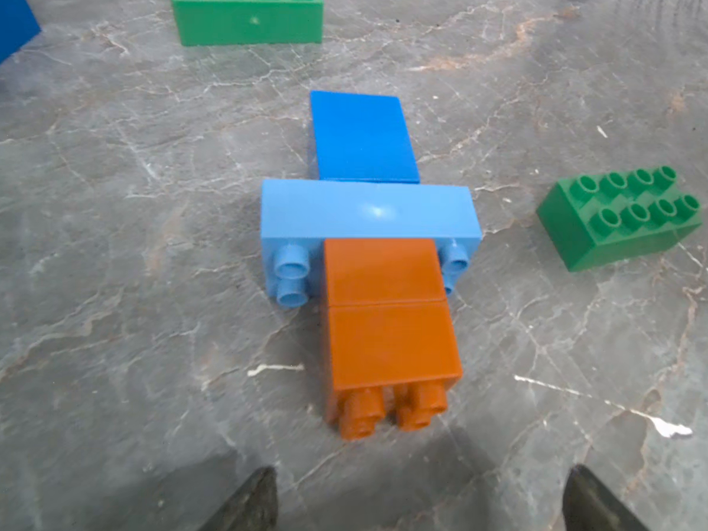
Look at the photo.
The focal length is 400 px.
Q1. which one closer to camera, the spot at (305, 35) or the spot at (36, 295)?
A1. the spot at (36, 295)

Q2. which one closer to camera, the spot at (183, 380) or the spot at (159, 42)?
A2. the spot at (183, 380)

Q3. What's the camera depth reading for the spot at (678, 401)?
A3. approximately 129 millimetres

